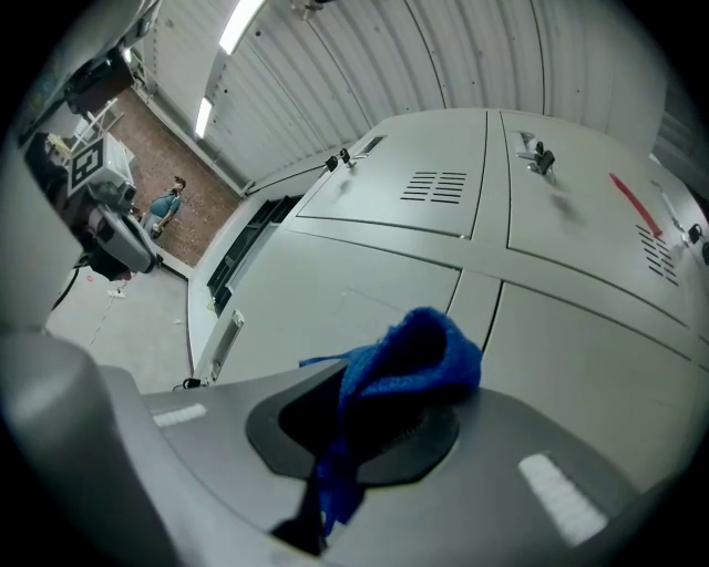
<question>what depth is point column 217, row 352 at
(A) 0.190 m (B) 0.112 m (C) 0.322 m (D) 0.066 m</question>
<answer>(A)</answer>
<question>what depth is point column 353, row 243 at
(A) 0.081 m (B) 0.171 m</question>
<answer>(B)</answer>
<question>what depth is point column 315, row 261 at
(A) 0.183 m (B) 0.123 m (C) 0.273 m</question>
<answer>(A)</answer>
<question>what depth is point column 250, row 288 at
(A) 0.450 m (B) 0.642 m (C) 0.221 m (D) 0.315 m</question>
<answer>(C)</answer>
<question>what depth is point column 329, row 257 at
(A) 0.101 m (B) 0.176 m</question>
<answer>(B)</answer>
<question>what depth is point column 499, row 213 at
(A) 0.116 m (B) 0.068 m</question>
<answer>(A)</answer>
